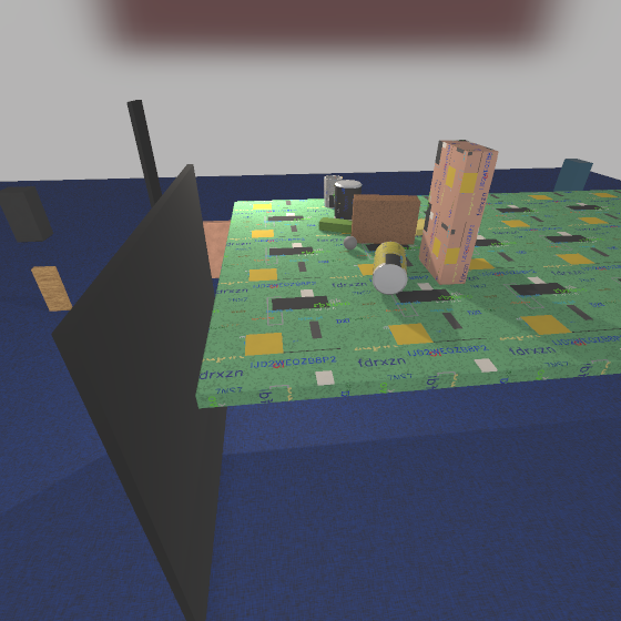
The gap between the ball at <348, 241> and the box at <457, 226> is 149 millimetres.
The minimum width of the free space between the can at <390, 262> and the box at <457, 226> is 54 millimetres.
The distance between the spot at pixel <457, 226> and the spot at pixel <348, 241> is 269 millimetres.
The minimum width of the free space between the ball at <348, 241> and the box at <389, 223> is 23 millimetres.
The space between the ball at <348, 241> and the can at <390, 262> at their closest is 96 millimetres.
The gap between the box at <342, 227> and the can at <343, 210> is 18 millimetres.
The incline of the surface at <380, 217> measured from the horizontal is 90 deg.
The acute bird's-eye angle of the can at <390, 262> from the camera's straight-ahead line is 11 deg.
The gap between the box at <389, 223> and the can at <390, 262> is 137 millimetres.
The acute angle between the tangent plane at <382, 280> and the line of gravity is 0 deg.
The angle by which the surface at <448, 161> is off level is 90 deg.
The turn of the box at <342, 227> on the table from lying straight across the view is 18 deg.
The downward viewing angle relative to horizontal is 33 deg.
